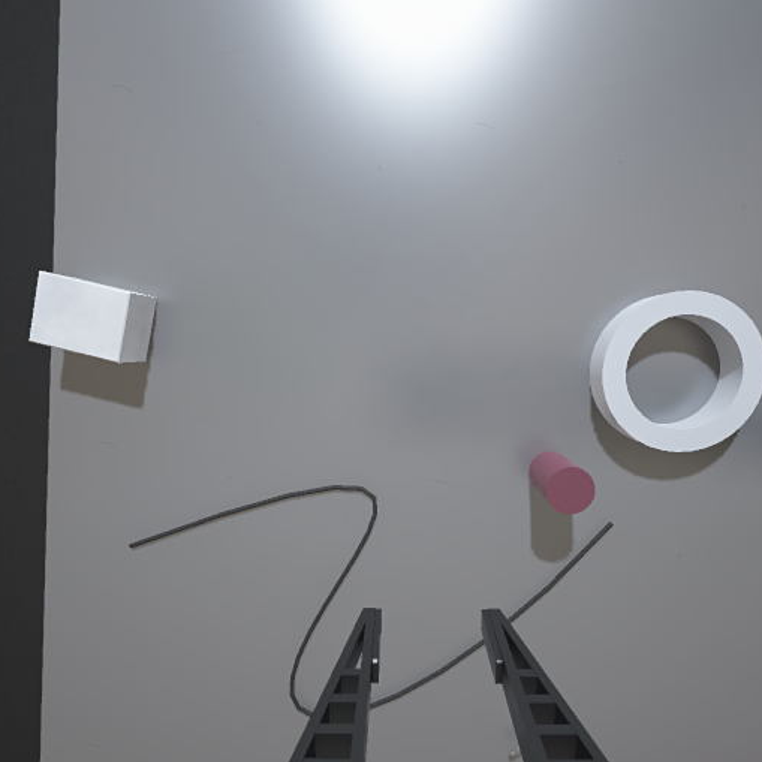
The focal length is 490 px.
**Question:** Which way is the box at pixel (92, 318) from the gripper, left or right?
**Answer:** left

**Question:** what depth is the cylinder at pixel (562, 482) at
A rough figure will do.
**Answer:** 306 mm

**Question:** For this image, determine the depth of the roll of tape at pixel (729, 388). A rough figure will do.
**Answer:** 328 mm

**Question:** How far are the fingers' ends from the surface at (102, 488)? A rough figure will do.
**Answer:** 322 mm

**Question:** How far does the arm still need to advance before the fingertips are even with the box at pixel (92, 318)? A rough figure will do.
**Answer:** 191 mm

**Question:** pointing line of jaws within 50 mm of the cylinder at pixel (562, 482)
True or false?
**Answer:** false

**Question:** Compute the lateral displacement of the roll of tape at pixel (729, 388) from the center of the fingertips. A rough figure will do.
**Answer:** right by 214 mm

